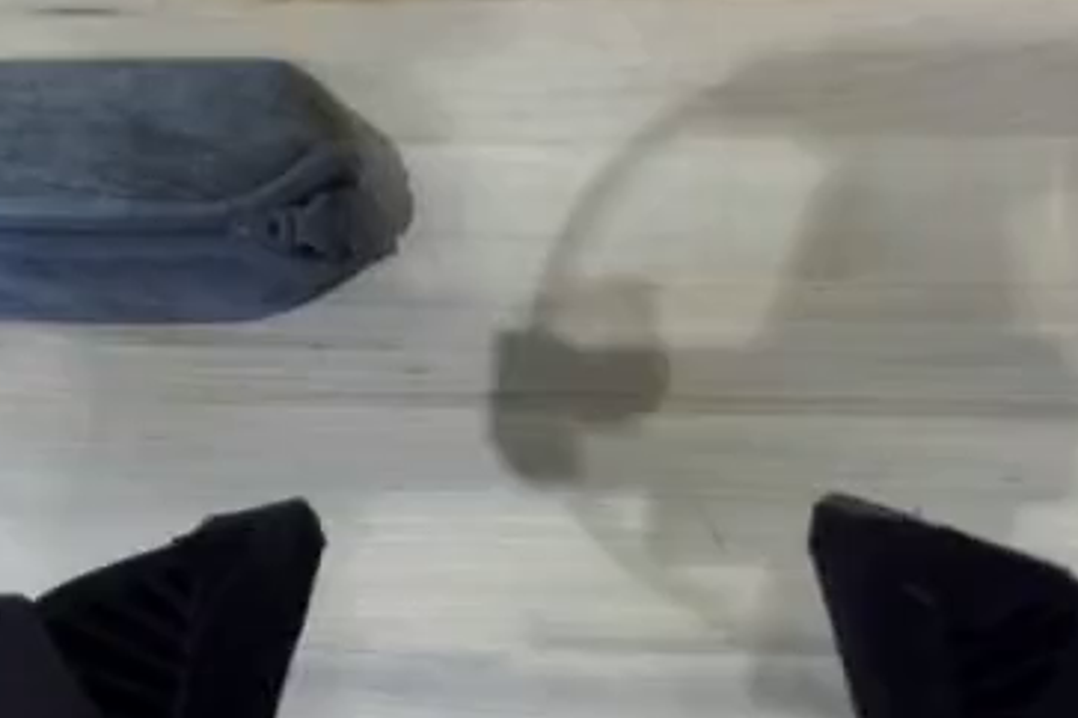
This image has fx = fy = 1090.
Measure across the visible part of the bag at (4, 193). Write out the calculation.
Physical size ≈ 8.0 cm
Edge pixels: (4, 60), (4, 318)
Size in pixels = 318 - 60 = 258 px
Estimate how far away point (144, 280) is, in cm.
32.5
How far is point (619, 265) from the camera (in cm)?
36.7
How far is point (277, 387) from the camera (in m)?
0.390
